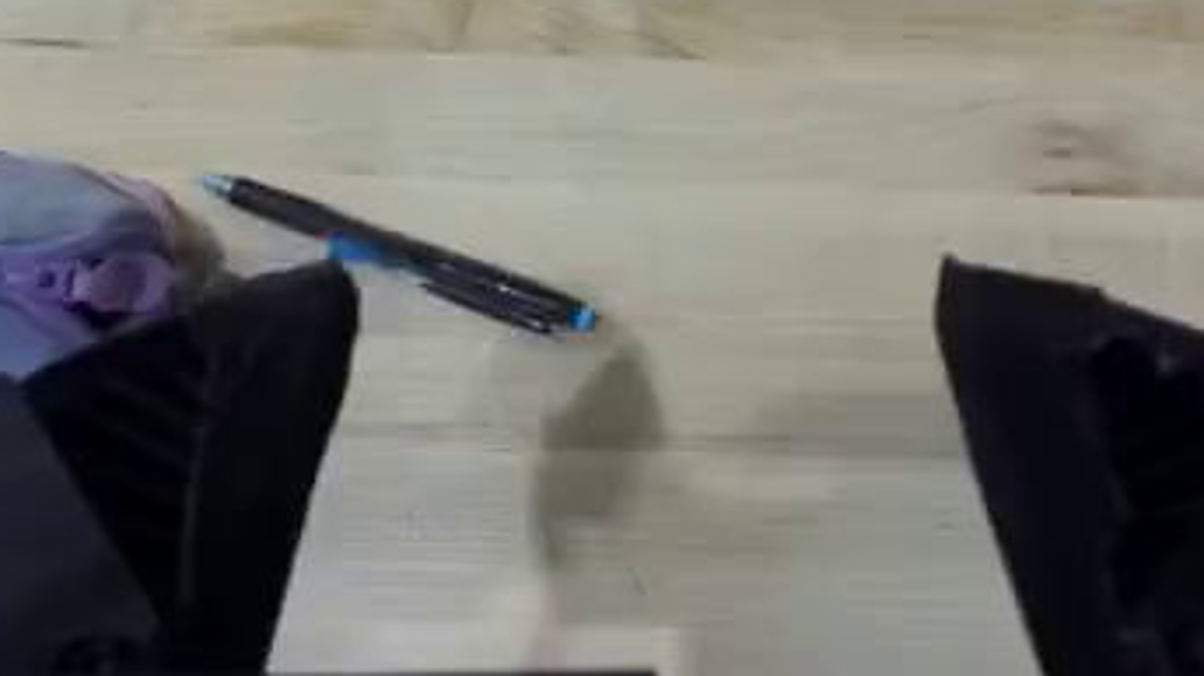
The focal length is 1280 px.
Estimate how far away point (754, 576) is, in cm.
41.7
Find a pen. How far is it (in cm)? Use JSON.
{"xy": [463, 281], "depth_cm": 43.3}
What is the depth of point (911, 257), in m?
0.438
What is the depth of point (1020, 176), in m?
0.443
